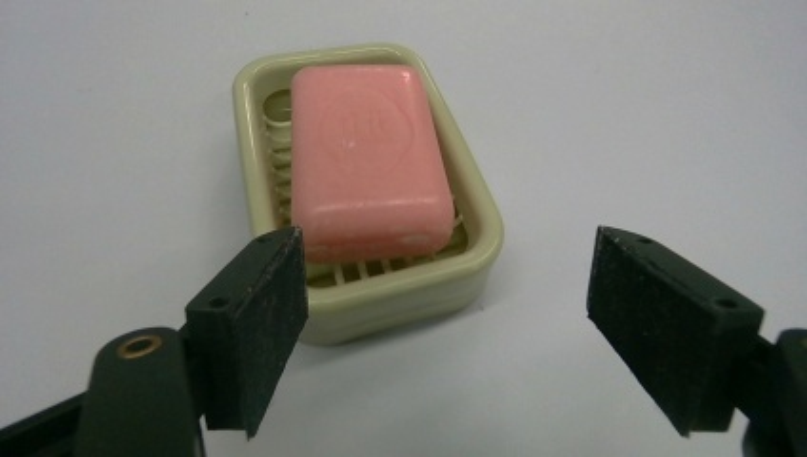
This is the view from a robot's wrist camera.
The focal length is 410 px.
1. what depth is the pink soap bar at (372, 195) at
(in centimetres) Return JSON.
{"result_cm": 13.8}
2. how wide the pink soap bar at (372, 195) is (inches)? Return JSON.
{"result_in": 2.1}
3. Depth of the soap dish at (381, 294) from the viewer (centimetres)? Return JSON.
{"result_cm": 12.8}
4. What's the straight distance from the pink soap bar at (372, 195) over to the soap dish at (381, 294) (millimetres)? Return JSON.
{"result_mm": 33}
